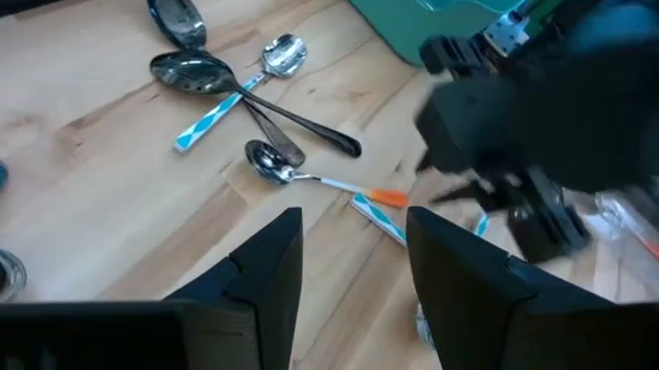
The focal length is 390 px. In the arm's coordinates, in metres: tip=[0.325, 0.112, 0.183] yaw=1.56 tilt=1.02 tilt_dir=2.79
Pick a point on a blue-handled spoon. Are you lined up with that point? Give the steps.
Blue-handled spoon: pixel (211, 119)
Spot straight below the gripper: (198, 330)
Error right in the image ≈ -0.020 m (as if seen from straight overhead; perspective puts the point's pixel right of the landing spot)
Error up in the image ≈ 0.151 m
Image right, in the arm's axes = (cos(yaw), sin(yaw)) = (cos(1.56), sin(1.56)) = (0.011, 1.000)
Image up, in the arm's axes = (-sin(yaw), cos(yaw)) = (-1.000, 0.011)
Move = error right × image right + error up × image up = -0.020 × (0.011, 1.000) + 0.151 × (-1.000, 0.011) = (-0.151, -0.018) m
New position = tip + move = (0.325, 0.112) + (-0.151, -0.018) = (0.174, 0.094) m
Length of the move = √((-0.151)² + (-0.018)²) = 0.152 m
Lined up (within 0.02 m)? 0.152 ≥ 0.02, so no
